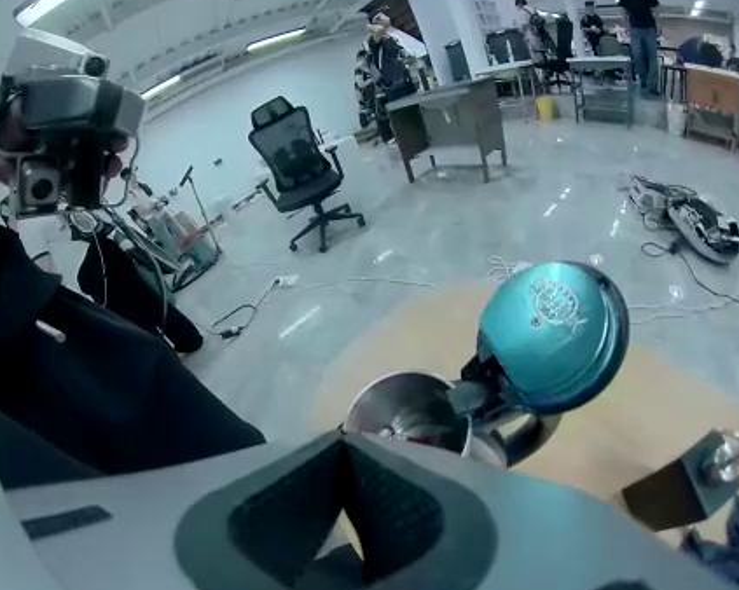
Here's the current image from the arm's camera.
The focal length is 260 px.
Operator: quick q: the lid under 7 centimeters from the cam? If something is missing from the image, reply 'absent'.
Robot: nope
